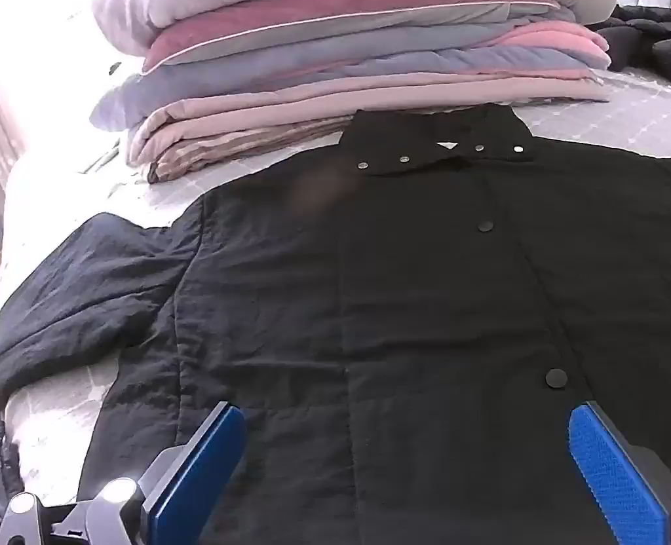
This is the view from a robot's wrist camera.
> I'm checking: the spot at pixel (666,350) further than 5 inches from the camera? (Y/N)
Y
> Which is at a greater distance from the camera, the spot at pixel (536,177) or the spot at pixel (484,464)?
the spot at pixel (536,177)
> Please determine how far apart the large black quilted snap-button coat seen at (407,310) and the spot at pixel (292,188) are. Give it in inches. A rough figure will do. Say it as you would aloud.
eight inches
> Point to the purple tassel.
no purple tassel in view
